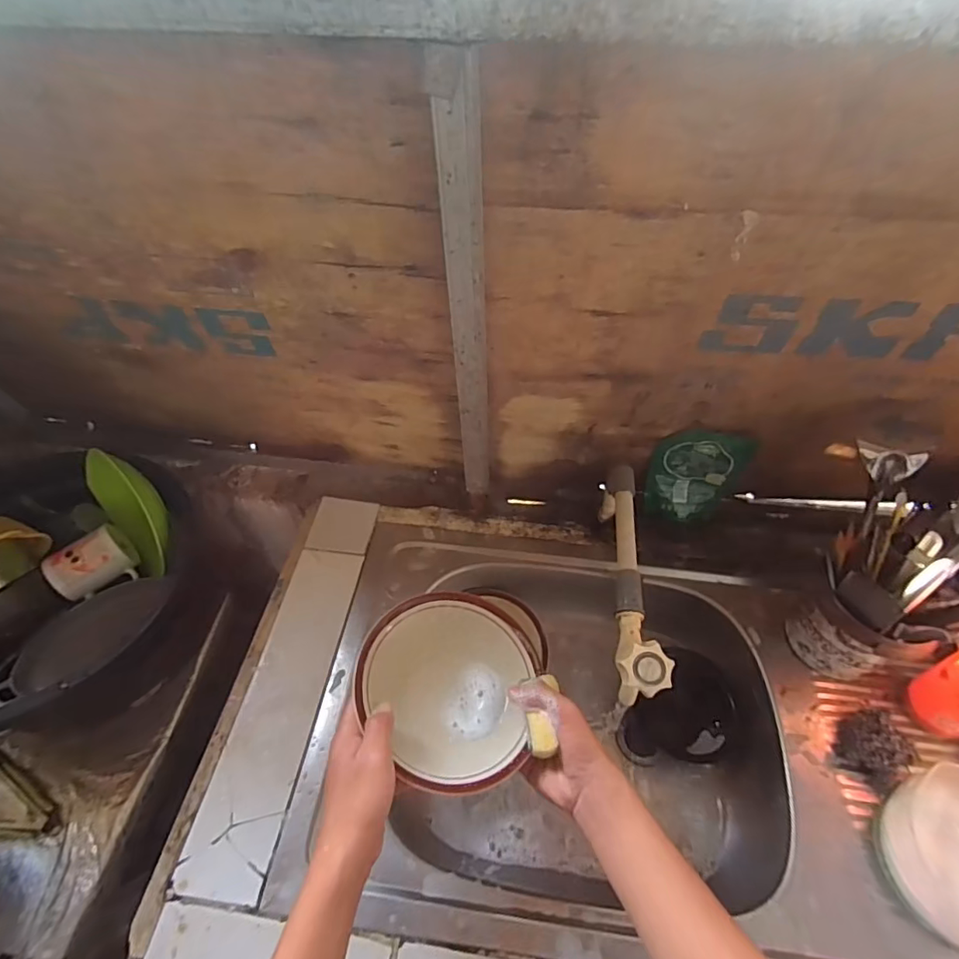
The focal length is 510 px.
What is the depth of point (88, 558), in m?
0.761
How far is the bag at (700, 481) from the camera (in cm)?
70.1
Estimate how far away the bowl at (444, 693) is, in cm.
48.9
